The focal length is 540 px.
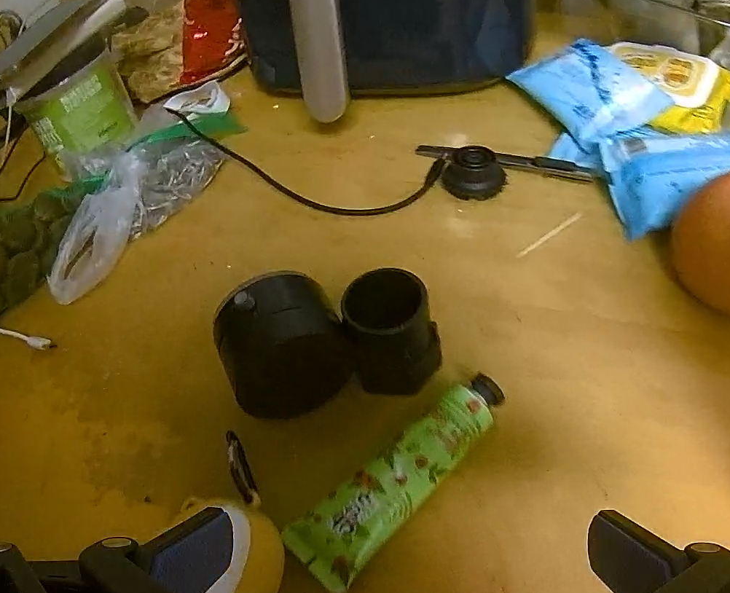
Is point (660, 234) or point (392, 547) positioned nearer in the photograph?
point (392, 547)

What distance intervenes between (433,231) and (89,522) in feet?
0.837

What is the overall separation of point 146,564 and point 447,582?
0.492ft

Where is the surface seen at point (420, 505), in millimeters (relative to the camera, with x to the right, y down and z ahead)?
(23, 88, 220)

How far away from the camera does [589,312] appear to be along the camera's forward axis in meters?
0.270

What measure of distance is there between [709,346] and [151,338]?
0.315 m

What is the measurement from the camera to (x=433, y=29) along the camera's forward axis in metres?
0.392

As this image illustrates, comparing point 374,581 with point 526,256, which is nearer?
point 374,581

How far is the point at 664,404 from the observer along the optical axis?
0.749ft

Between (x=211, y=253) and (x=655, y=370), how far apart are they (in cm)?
27.5

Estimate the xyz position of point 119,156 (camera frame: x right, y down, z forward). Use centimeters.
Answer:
(-19.1, -11.4, 38.8)

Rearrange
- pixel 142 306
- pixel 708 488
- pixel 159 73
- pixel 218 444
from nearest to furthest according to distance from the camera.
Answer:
1. pixel 708 488
2. pixel 218 444
3. pixel 142 306
4. pixel 159 73

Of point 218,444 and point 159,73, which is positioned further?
point 159,73

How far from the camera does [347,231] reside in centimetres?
34.2

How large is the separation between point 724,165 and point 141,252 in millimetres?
392

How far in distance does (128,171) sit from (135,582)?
0.371 m

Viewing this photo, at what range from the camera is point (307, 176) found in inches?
15.34

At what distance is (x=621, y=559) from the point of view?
0.095m

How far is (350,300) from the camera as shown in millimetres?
243

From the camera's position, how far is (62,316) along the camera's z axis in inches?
13.51

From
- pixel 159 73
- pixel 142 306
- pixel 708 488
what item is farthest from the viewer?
pixel 159 73

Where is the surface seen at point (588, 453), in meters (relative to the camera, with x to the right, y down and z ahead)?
(0.099, 0.068, 0.221)

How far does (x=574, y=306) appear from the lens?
275 mm
